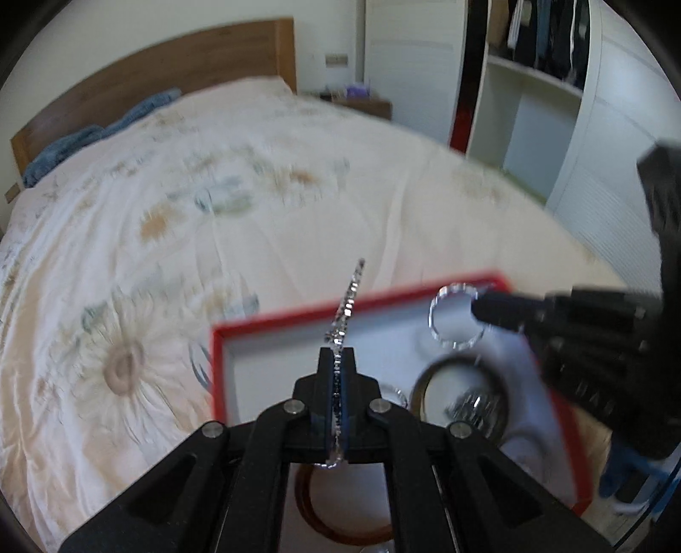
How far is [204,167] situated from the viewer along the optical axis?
1.236 ft

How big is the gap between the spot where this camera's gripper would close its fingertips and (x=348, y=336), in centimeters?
4.1

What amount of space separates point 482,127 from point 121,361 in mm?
1566

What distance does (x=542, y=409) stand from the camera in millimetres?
134

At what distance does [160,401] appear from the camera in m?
0.14

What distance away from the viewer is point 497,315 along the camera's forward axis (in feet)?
0.42

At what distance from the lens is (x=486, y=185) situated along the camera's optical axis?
0.999ft

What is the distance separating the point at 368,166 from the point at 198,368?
0.33m

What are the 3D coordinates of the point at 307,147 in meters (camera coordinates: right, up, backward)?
(-0.053, 0.242, -0.409)

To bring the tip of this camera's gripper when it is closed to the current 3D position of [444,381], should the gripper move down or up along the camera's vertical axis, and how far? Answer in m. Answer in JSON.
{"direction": "down", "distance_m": 0.028}

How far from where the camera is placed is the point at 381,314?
0.16 metres

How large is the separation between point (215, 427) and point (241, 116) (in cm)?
87.2

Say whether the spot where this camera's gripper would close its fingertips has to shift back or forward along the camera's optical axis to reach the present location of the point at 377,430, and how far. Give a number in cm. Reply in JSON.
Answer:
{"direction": "back", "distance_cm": 5.9}

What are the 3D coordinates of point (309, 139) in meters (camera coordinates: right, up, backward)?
(-0.053, 0.281, -0.443)

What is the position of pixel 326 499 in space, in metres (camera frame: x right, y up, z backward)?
(-0.006, -0.117, -0.108)

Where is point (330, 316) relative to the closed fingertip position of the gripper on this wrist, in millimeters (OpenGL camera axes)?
(-4, 18, -19)

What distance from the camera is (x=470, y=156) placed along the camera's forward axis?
115.4 cm

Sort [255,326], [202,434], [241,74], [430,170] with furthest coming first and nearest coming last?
[241,74], [430,170], [255,326], [202,434]

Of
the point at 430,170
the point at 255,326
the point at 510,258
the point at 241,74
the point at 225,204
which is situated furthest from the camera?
the point at 241,74

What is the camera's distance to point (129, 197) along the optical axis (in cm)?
33.0

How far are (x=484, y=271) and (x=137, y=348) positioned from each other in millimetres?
302

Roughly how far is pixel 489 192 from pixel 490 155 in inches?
52.41

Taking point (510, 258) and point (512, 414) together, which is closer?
point (512, 414)

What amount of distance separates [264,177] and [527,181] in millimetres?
1683

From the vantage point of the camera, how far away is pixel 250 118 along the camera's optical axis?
620 millimetres

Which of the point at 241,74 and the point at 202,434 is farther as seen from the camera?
the point at 241,74

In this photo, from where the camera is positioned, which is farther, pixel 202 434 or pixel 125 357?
pixel 125 357
